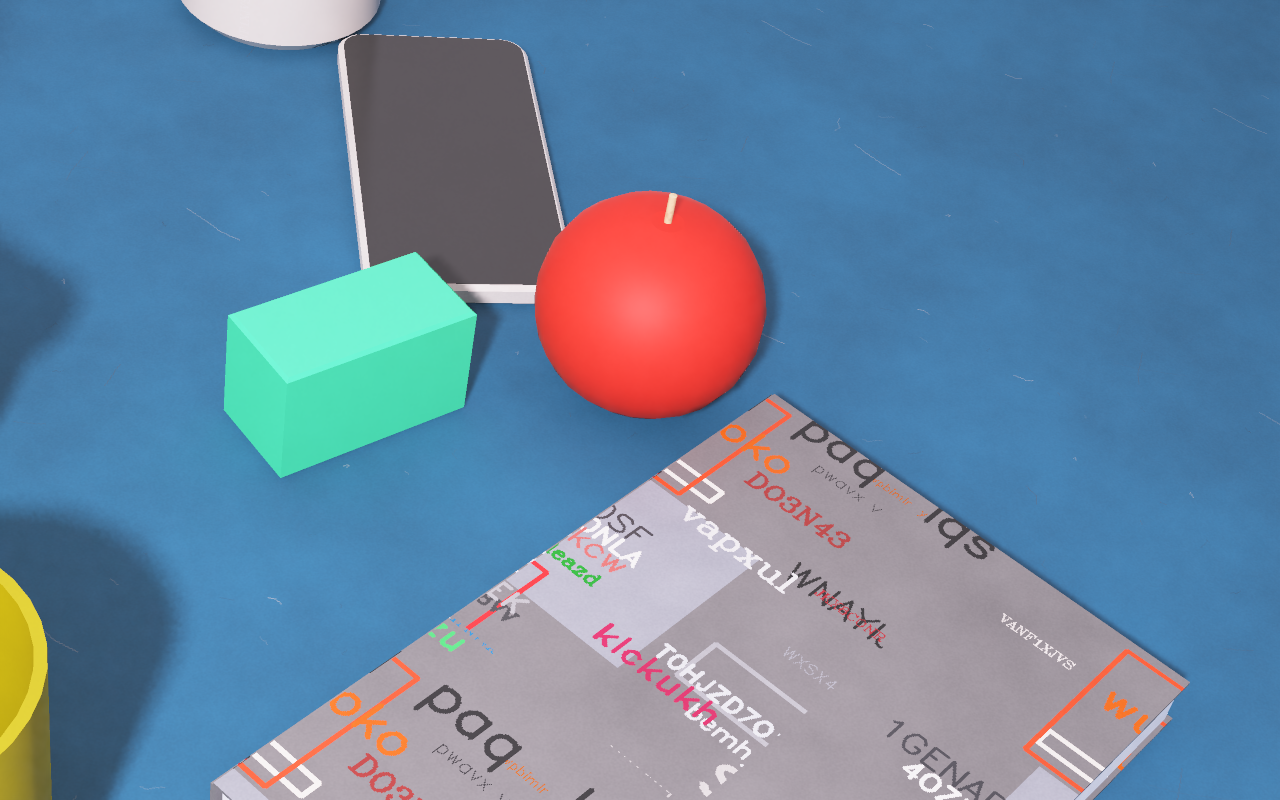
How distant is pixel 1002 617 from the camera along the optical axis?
0.662 metres

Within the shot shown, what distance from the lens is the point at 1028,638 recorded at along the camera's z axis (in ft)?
2.155

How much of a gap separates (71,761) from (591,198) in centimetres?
30.3

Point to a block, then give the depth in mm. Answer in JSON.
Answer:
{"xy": [347, 362], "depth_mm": 665}

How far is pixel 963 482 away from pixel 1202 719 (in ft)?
0.362

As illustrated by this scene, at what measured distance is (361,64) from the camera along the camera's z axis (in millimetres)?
833

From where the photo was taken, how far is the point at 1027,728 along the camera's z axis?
63.1 centimetres

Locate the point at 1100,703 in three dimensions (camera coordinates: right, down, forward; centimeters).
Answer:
(13.1, 8.7, 64.3)

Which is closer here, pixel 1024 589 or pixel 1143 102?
pixel 1024 589

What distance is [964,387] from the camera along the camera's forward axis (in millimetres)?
763

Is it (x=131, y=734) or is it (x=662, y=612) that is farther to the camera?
(x=662, y=612)

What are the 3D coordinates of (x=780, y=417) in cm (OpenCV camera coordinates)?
(4.4, 0.6, 71.1)

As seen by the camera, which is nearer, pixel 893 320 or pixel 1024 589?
pixel 1024 589

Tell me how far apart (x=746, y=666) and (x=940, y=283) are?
0.222m

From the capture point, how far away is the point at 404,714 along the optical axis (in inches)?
23.63

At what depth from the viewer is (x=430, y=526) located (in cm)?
67.7

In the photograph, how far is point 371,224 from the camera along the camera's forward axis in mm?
765

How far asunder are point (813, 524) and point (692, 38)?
285mm
